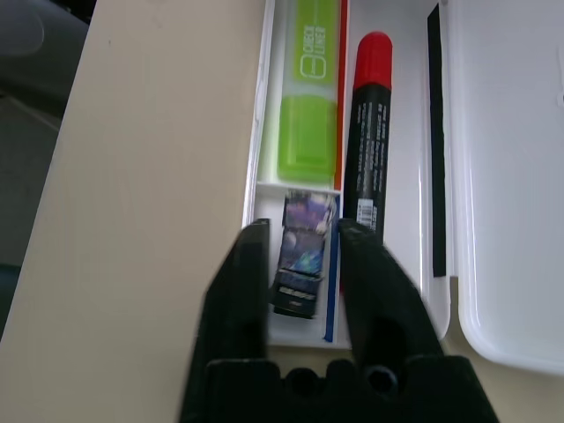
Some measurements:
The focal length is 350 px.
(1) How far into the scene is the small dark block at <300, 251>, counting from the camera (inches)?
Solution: 4.6 in
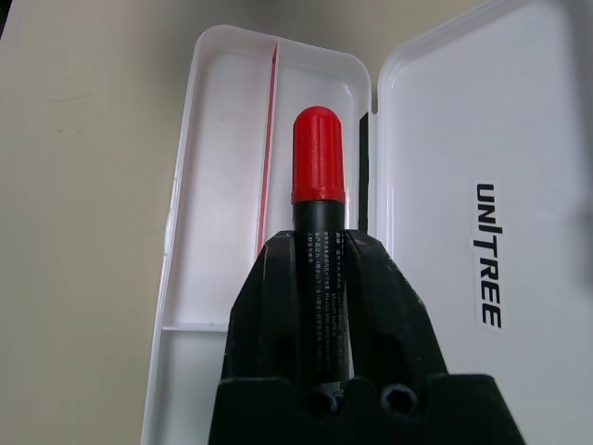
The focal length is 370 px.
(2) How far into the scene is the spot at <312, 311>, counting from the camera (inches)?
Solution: 4.4 in
